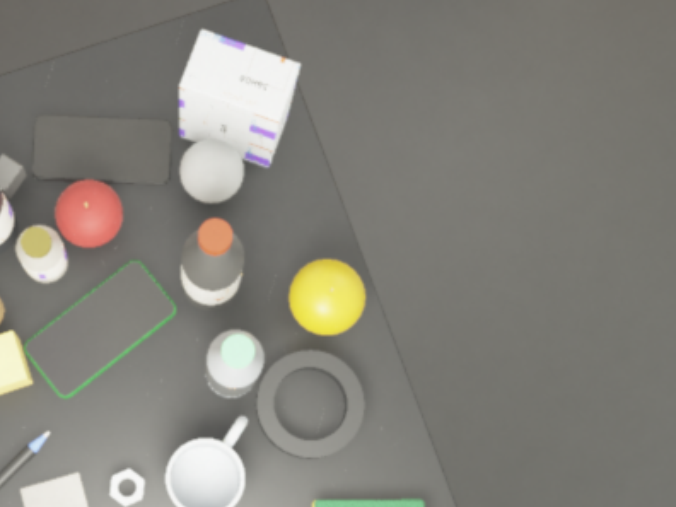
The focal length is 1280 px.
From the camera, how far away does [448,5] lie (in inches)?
97.08

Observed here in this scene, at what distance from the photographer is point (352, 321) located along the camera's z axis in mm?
1313

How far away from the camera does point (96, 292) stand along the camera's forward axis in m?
1.33

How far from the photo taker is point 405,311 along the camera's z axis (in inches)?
91.95

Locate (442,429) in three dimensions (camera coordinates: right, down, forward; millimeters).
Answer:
(186, 313, 2300)

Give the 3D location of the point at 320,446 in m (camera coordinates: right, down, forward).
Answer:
(-0.018, 0.197, 1.307)

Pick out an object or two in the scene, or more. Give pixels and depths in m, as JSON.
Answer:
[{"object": "block", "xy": [7, 174], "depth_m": 1.312}, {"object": "bottle", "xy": [234, 362], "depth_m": 1.166}]

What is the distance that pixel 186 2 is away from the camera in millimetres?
2408

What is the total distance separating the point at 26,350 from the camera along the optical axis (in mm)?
1306

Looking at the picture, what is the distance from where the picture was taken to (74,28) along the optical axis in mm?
2373

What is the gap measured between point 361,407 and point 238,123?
31.5cm

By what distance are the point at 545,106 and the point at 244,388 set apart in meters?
1.34

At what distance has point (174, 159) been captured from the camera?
1.38 meters
